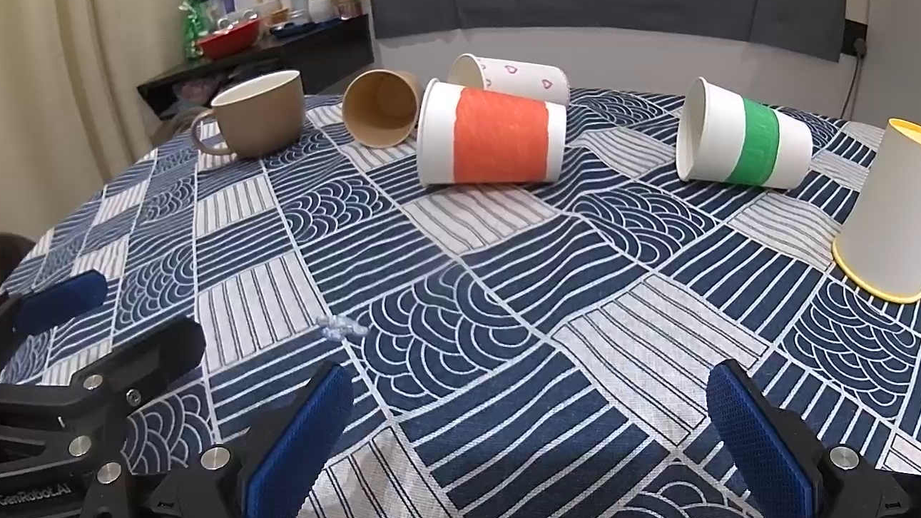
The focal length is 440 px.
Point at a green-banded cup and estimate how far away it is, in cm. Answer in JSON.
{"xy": [743, 141], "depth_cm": 25.6}
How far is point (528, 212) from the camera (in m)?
0.271
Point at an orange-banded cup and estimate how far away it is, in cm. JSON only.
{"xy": [494, 134], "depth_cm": 26.1}
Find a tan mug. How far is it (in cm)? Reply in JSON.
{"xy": [257, 115], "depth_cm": 34.2}
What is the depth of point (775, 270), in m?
0.214
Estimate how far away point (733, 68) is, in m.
0.869
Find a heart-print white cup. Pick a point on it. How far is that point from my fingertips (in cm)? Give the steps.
Where the fingertips would meet: pixel (528, 363), depth ≈ 12.9 cm
Heart-print white cup: pixel (519, 75), depth ≈ 34.4 cm
Forward = object depth − fingertip depth = 34.4 − 12.9 = 21.5 cm
Right of the fingertips ≈ -0.5 cm
Down from the fingertips ≈ -17.4 cm
Straight-line distance = √(forward² + right² + down²) = √(21.5² + (-0.5)² + (-17.4)²) = 27.7 cm
